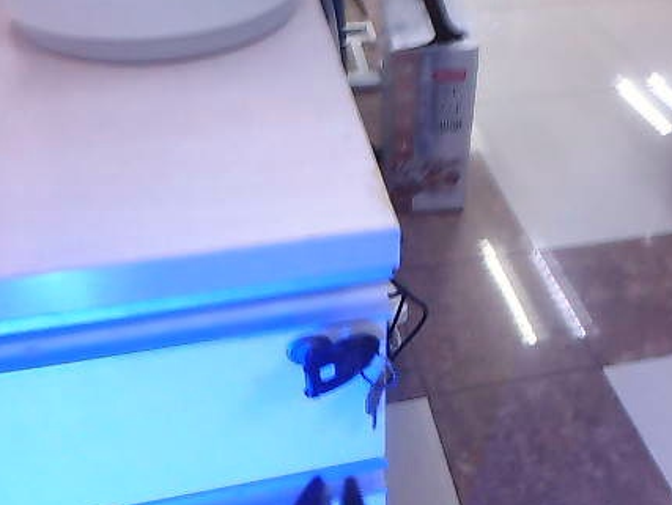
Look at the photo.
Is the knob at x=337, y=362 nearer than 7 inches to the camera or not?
Nope.
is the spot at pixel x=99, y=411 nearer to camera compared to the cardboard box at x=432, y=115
Yep.
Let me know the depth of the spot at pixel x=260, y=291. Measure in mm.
346 millimeters.
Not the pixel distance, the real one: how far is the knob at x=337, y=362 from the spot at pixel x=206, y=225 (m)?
0.099 meters.
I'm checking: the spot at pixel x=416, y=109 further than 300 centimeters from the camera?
Nope.
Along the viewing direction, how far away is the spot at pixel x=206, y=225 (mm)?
338 millimeters.
